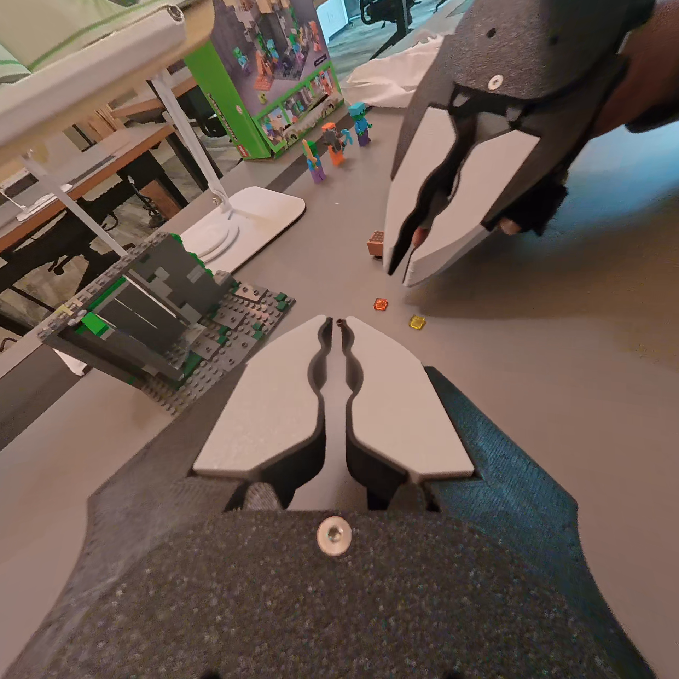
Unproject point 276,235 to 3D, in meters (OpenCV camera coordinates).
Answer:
(-0.071, -0.116, 0.317)

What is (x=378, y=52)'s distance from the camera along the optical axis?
3029mm

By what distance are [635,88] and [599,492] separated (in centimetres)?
18.7

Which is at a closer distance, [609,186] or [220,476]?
[220,476]

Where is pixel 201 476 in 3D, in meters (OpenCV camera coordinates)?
(-0.030, 0.030, 0.062)

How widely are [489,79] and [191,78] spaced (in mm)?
1704

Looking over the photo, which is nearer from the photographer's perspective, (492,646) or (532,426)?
(492,646)

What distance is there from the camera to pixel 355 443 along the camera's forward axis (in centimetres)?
7.0

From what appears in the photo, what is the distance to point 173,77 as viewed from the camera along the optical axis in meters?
1.40

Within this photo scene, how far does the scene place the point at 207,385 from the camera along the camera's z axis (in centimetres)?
21.9

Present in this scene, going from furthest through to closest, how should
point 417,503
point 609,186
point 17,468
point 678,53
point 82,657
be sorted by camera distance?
1. point 17,468
2. point 609,186
3. point 678,53
4. point 417,503
5. point 82,657

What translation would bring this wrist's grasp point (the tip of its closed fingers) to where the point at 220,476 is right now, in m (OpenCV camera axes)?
(-0.025, 0.039, -0.081)

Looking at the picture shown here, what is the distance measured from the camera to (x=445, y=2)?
10.956 ft

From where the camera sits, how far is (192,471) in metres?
0.06

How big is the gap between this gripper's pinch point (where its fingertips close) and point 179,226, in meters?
0.41

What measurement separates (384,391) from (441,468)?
0.03 m

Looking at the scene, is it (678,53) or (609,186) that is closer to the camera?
(678,53)

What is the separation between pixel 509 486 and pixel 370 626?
0.04 metres

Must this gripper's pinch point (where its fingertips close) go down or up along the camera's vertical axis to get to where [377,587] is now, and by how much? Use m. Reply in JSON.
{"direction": "down", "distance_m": 0.047}

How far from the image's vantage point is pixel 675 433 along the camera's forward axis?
11.9 cm

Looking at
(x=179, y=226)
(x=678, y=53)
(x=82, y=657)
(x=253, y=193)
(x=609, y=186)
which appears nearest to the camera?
(x=82, y=657)

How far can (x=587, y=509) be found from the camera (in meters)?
0.12

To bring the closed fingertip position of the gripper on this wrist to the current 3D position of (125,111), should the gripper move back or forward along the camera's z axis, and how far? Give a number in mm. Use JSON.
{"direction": "forward", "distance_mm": 1341}

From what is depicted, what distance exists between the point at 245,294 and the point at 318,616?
25.3 cm

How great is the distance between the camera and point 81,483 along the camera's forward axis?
0.21 m

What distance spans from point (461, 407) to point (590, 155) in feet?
0.92

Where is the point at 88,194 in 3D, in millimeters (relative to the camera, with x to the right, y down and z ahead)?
(-1466, -845, 1662)
